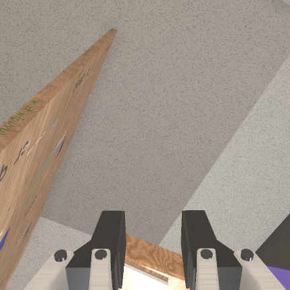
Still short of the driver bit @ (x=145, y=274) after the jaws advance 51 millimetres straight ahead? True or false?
true
